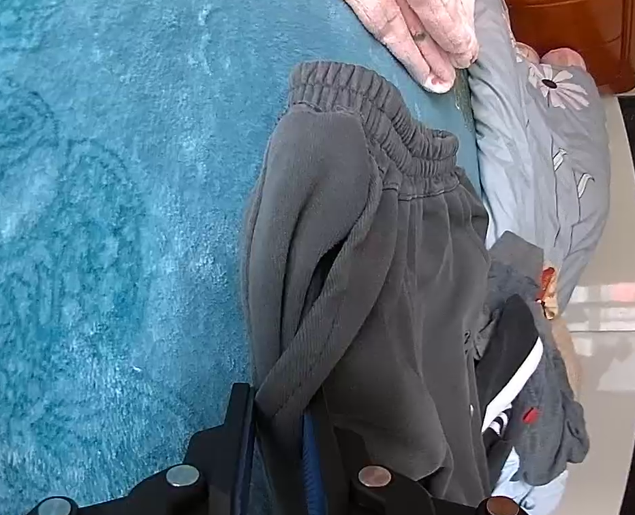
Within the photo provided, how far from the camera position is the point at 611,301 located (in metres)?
1.42

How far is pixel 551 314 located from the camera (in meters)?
0.66

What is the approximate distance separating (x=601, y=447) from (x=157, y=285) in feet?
6.25

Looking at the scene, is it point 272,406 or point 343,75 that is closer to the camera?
point 272,406

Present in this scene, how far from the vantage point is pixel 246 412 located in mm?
100

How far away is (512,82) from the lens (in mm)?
713

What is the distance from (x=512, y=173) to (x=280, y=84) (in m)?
0.61

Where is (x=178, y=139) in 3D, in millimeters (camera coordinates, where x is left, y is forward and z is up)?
(51, 146, 45)

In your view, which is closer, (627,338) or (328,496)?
(328,496)

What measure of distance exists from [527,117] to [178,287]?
91.9 centimetres

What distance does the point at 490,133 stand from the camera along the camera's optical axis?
2.293ft

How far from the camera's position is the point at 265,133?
0.19 m

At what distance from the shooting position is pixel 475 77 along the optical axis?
724 mm

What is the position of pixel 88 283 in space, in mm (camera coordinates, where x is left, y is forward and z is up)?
(68, 112, -7)

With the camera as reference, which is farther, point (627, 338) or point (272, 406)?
point (627, 338)

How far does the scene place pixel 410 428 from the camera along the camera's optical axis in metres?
0.14

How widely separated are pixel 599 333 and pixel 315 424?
179.4 cm

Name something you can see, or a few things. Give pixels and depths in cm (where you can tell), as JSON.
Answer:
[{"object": "gathered elastic waistband", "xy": [375, 113]}, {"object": "blue-grey floral quilt", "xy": [545, 147], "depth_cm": 88.1}, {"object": "teal plush blanket", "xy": [27, 147], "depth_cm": 9.6}]
